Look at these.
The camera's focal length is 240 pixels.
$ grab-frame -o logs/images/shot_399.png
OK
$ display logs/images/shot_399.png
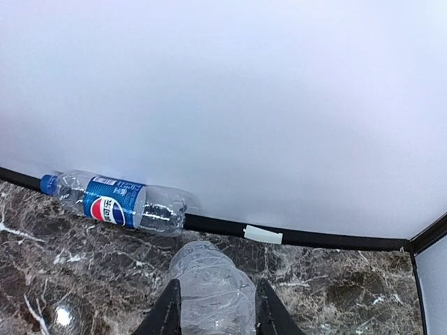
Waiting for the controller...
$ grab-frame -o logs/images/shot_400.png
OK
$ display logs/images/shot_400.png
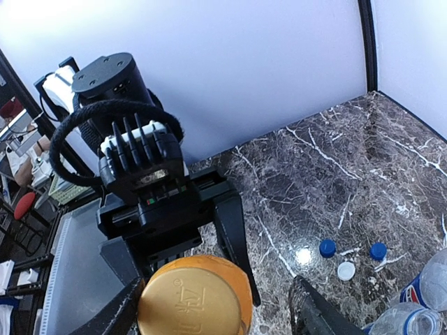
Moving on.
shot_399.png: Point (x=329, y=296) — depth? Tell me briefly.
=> I'd say 0.294 metres.
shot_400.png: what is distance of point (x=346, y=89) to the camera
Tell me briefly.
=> Somewhere near 0.693 metres.
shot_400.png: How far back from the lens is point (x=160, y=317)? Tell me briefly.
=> Depth: 0.077 metres.
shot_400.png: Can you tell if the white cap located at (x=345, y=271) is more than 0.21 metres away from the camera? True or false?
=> True
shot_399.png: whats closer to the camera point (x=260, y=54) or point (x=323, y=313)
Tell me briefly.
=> Point (x=260, y=54) is nearer the lens.
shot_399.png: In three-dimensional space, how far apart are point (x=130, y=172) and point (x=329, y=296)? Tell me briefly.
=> They're about 0.341 metres apart.
